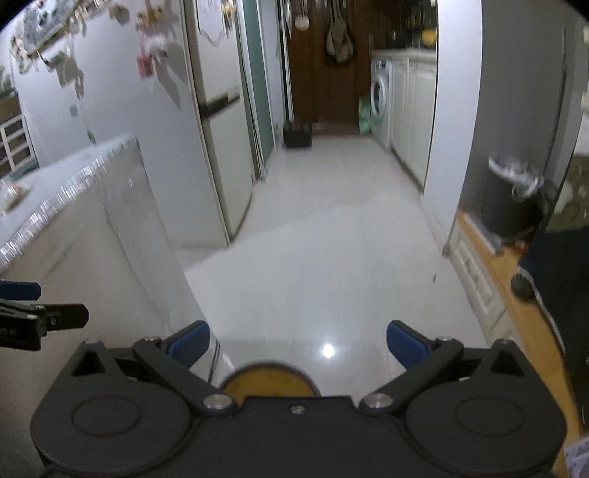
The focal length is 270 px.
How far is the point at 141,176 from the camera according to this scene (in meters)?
0.48

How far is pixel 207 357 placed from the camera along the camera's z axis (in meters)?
0.82

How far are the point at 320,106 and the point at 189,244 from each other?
2213 millimetres

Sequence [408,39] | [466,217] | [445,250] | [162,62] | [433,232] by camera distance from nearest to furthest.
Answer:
[162,62], [466,217], [445,250], [433,232], [408,39]

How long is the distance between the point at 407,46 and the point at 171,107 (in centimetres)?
234.7

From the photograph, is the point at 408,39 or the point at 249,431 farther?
the point at 408,39

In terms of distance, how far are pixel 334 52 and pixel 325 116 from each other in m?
0.75

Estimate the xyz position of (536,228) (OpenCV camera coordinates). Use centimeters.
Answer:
(92.2, -10.5, 77.7)

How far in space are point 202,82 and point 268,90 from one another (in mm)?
1525

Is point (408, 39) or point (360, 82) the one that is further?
point (360, 82)

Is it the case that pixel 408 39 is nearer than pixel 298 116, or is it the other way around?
pixel 408 39

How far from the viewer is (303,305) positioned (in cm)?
105.2

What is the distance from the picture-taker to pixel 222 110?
109.3 cm

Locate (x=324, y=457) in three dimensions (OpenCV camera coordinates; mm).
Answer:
(4, 37, 40)

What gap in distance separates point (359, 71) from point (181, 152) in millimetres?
2353

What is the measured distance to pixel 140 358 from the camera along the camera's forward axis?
0.07 m

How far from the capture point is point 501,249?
2.690 ft

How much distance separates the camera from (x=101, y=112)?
0.85 metres

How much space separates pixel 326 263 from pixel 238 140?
813mm

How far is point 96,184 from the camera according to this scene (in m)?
0.35

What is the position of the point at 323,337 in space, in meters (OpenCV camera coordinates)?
(0.079, 0.292, 0.938)

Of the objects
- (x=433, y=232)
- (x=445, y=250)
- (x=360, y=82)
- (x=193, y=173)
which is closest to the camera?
(x=193, y=173)

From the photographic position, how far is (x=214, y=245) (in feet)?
4.39
